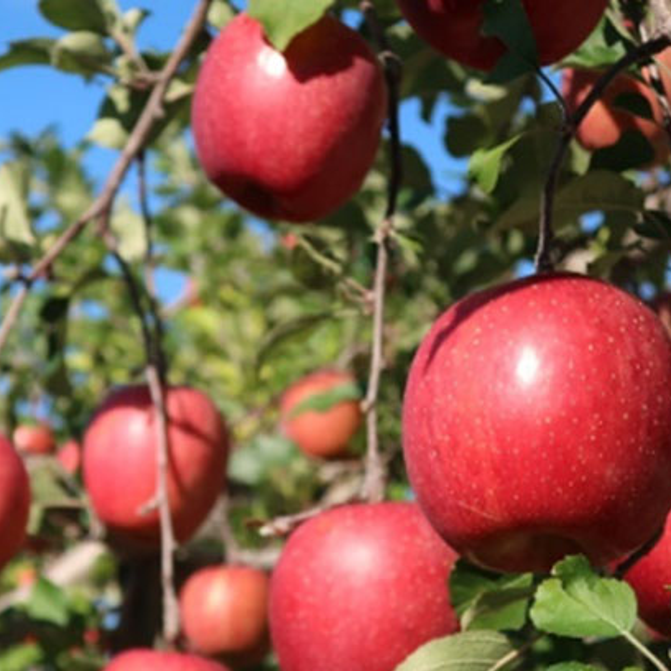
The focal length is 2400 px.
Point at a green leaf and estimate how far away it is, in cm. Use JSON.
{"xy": [583, 602], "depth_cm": 69.3}
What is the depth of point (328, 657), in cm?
90.7
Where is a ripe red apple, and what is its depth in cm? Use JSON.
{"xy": [546, 423], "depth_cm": 73.3}
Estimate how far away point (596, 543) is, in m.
0.743
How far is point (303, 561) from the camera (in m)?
0.927
